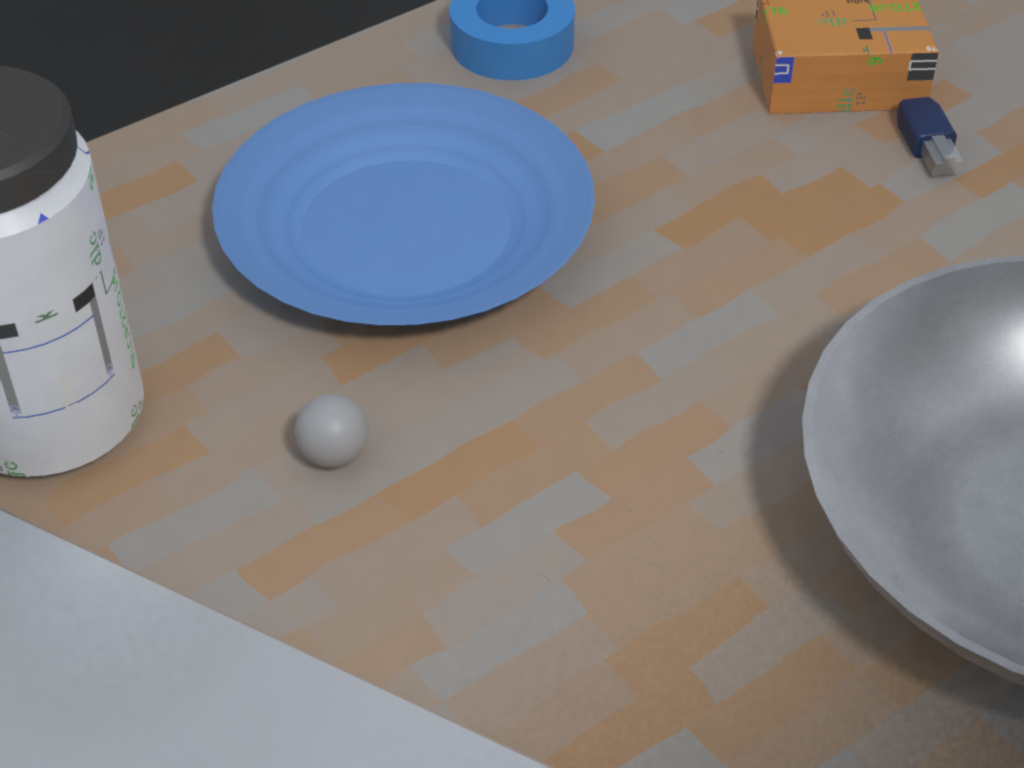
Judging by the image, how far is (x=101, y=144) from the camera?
2.324 ft

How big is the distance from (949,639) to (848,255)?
0.711 ft

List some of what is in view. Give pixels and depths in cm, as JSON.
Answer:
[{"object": "plug", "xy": [929, 134], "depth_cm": 69.0}, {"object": "plate", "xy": [403, 203], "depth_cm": 67.3}]

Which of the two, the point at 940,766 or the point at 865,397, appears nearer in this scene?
the point at 940,766

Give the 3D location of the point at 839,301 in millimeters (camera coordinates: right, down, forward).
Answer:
(124, -31, 638)

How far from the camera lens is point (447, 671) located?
0.520 meters

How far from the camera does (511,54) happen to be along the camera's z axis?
729 millimetres

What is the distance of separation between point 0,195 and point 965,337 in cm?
32.7

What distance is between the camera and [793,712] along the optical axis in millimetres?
509

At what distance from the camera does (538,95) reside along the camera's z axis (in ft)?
2.399

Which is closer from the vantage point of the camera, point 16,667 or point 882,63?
point 16,667

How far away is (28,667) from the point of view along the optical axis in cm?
50.8

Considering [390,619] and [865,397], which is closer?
[390,619]

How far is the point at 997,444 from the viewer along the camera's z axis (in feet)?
1.903

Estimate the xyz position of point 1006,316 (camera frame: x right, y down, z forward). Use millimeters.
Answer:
(174, -24, 595)

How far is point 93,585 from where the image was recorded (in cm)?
52.9

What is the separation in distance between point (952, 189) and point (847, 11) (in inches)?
3.76

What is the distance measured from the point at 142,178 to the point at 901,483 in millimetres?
331
